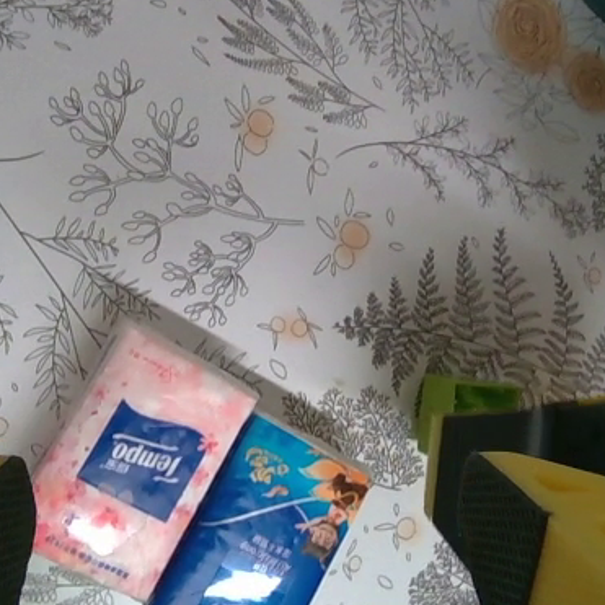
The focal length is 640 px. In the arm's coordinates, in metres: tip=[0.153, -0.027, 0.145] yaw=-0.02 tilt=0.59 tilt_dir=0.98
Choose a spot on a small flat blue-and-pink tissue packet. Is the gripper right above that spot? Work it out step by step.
Small flat blue-and-pink tissue packet: pixel (134, 465)
Where the gripper would land: (125, 374)
Error right in the picture ≈ 0.003 m
Error up in the picture ≈ -0.028 m
Picture right, in the arm's axes = (cos(yaw), sin(yaw)) = (cos(-0.02), sin(-0.02)) = (1.000, -0.020)
Picture up, in the arm's axes = (-sin(yaw), cos(yaw)) = (0.020, 1.000)
Move = error right * picture right + error up * picture up = 0.003 * (1.000, -0.020) + (-0.028) * (0.020, 1.000) = (0.002, -0.028) m
Target = tip + move = (0.153, -0.027) + (0.002, -0.028) = (0.155, -0.055) m
Length of the move = sqrt(0.002^2 + (-0.028)^2) = 0.028 m
Lined up (within 0.02 m)? 0.028 >= 0.02, so no
